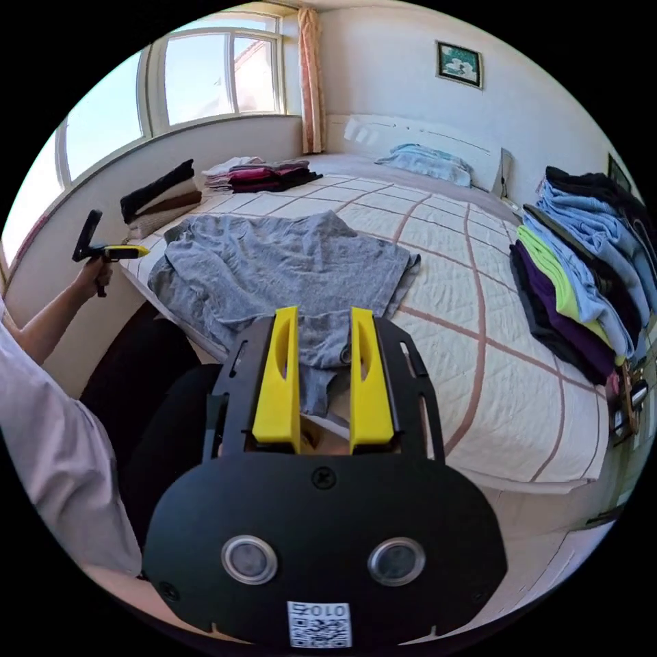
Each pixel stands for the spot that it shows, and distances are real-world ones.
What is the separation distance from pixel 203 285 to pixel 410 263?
1.205 ft

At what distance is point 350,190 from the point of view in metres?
0.60

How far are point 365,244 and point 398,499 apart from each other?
350mm

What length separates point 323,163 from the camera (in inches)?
42.85

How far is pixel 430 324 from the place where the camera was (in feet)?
0.77

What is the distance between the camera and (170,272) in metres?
0.33

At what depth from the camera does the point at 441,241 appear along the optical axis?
37.0 cm

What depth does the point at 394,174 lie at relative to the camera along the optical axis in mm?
912

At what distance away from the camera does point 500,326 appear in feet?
0.74

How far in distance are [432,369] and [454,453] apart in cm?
11.5

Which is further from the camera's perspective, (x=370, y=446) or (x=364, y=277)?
(x=364, y=277)

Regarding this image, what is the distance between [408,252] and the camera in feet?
0.98

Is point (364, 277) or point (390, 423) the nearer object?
point (390, 423)

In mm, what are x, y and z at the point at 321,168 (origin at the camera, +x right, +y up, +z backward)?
(-52, 1064, -940)

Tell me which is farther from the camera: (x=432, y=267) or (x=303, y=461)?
(x=432, y=267)

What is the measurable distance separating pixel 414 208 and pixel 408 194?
0.663 feet

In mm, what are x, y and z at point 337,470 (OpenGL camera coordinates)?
(2, -38, -46)

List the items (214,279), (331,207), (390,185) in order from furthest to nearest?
(390,185) → (331,207) → (214,279)

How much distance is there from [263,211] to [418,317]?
1.757 ft

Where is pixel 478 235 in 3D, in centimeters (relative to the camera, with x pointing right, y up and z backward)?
(44.2, 29.8, -41.6)

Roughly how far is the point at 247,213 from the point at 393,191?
22.52 inches

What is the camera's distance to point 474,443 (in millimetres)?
169

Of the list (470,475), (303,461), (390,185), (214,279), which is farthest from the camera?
(390,185)
